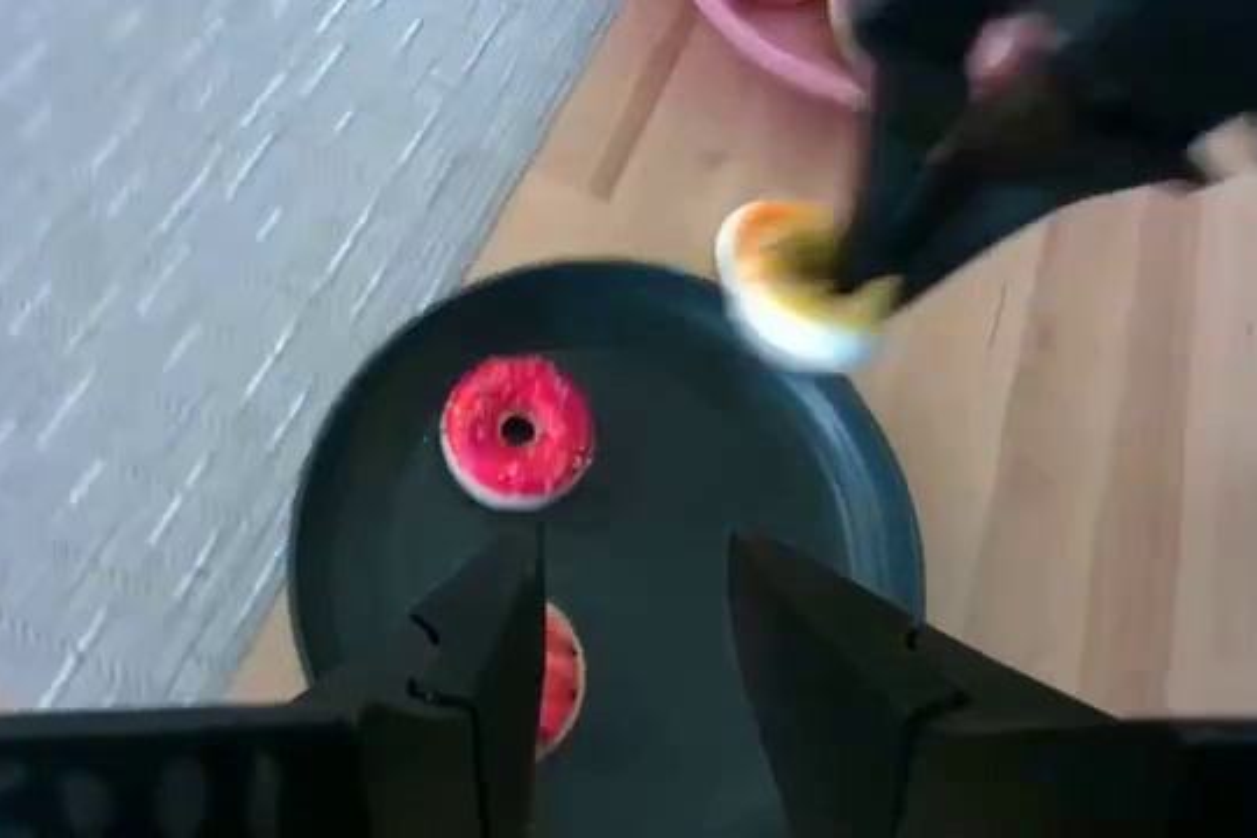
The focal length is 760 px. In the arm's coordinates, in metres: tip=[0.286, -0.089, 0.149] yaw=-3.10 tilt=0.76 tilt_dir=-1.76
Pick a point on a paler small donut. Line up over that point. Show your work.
Paler small donut: at (564, 678)
Where the gripper would land: (514, 658)
Offset right in the image: about 0.014 m
Offset up in the image: about -0.008 m
Image right, in the arm's axes = (cos(yaw), sin(yaw)) = (cos(-3.10), sin(-3.10)) = (-0.999, -0.042)
Image up, in the arm's axes = (-sin(yaw), cos(yaw)) = (0.042, -0.999)
Move = offset right * image right + offset up * image up = 0.014 * (-0.999, -0.042) + (-0.008) * (0.042, -0.999) = (-0.014, 0.007) m
New position = tip + move = (0.286, -0.089) + (-0.014, 0.007) = (0.272, -0.082) m
Length of the move = sqrt((-0.014)^2 + 0.007^2) = 0.016 m
Lined up to begin with (within 0.02 m)? 0.016 < 0.02, so yes
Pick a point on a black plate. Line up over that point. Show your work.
Black plate: at (741, 445)
Where the gripper would land: (514, 658)
Offset right in the image: about 0.083 m
Offset up in the image: about 0.078 m
Image right, in the arm's axes = (cos(yaw), sin(yaw)) = (cos(-3.10), sin(-3.10)) = (-0.999, -0.042)
Image up, in the arm's axes = (-sin(yaw), cos(yaw)) = (0.042, -0.999)
Move = offset right * image right + offset up * image up = 0.083 * (-0.999, -0.042) + 0.078 * (0.042, -0.999) = (-0.080, -0.081) m
New position = tip + move = (0.286, -0.089) + (-0.080, -0.081) = (0.206, -0.170) m
Length of the move = sqrt((-0.080)^2 + (-0.081)^2) = 0.114 m
Lined up to begin with (within 0.02 m)? 0.114 >= 0.02, so no
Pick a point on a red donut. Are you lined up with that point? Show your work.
Red donut: at (517, 417)
Where the gripper would land: (514, 658)
Offset right in the image: about -0.003 m
Offset up in the image: about 0.080 m
Image right, in the arm's axes = (cos(yaw), sin(yaw)) = (cos(-3.10), sin(-3.10)) = (-0.999, -0.042)
Image up, in the arm's axes = (-sin(yaw), cos(yaw)) = (0.042, -0.999)
Move = offset right * image right + offset up * image up = -0.003 * (-0.999, -0.042) + 0.080 * (0.042, -0.999) = (0.006, -0.080) m
New position = tip + move = (0.286, -0.089) + (0.006, -0.080) = (0.292, -0.169) m
Length of the move = sqrt(0.006^2 + (-0.080)^2) = 0.080 m
Lined up (within 0.02 m)? 0.080 >= 0.02, so no
